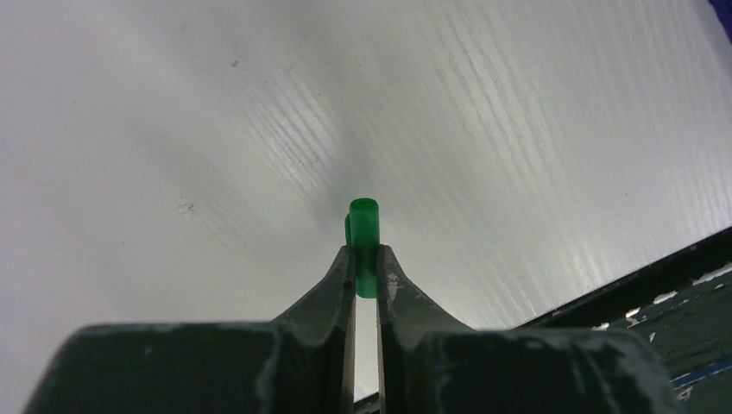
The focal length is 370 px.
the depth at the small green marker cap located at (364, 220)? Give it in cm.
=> 13.5 centimetres
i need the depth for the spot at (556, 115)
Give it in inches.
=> 6.0 inches
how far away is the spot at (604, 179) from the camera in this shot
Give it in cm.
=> 16.2 centimetres
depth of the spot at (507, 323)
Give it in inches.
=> 7.6 inches
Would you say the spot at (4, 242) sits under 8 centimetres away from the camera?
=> No
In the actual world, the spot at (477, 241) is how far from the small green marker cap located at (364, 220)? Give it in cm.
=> 6.6 centimetres
